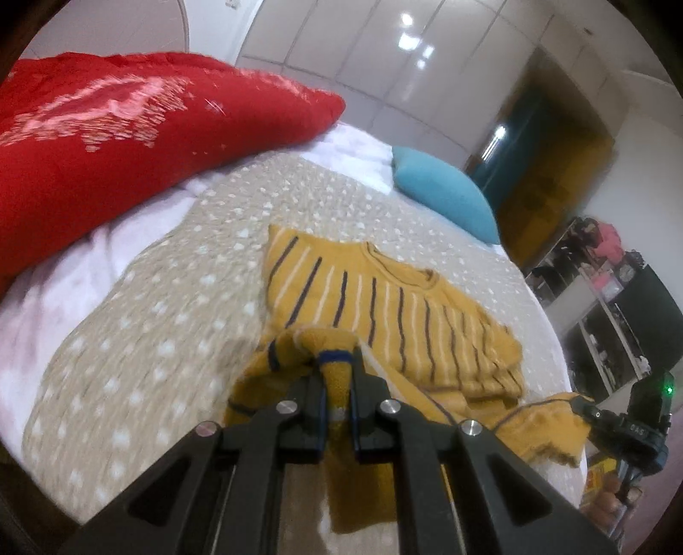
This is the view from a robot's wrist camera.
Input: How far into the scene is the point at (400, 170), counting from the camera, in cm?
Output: 75.7 cm
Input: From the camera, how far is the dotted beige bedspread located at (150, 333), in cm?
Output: 20.0 cm
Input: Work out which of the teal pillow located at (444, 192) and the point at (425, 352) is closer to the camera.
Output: the point at (425, 352)
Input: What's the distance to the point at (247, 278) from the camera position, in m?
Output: 0.303 m
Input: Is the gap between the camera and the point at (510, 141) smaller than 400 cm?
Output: yes
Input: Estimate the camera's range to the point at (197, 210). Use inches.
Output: 13.0 in
